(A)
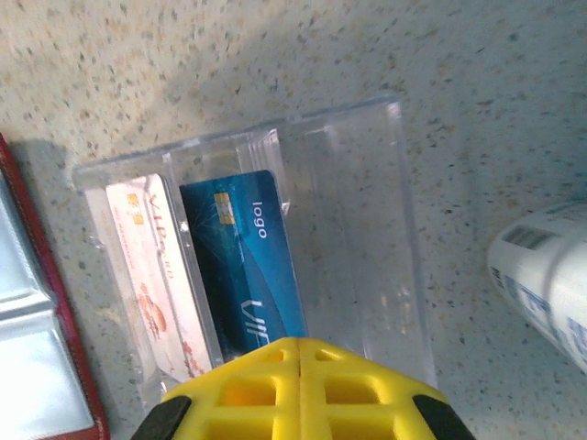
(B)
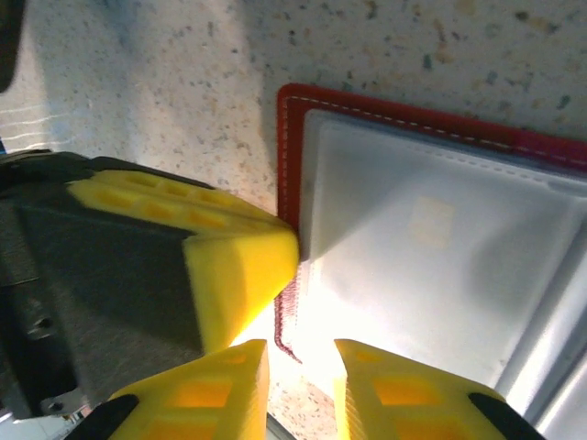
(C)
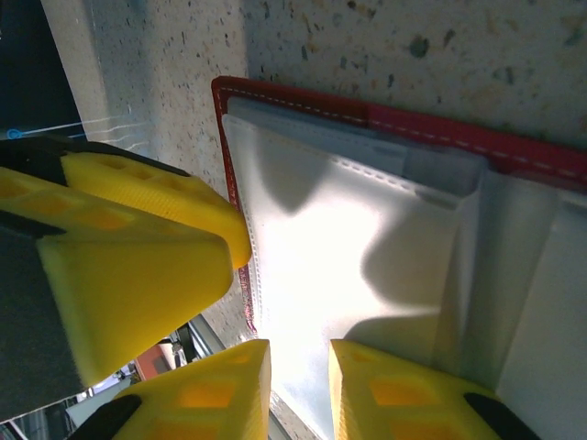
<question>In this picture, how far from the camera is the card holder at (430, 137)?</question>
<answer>about 6.1 cm</answer>
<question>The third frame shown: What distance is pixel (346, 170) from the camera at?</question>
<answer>about 7.3 cm</answer>
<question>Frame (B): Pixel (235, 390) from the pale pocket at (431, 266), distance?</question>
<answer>about 4.9 cm</answer>
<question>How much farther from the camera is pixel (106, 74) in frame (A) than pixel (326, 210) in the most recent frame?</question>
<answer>6.7 cm</answer>
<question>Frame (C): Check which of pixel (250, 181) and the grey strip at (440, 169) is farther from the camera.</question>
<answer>pixel (250, 181)</answer>
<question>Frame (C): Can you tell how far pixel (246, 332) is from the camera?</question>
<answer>about 19.0 cm</answer>
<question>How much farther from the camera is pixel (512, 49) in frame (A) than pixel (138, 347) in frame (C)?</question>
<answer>7.0 cm</answer>
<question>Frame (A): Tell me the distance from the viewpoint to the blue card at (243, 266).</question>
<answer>about 11.9 cm</answer>
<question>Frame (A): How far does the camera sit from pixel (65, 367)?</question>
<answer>about 16.5 cm</answer>
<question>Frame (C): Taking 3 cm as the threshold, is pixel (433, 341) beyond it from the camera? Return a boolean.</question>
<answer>true</answer>
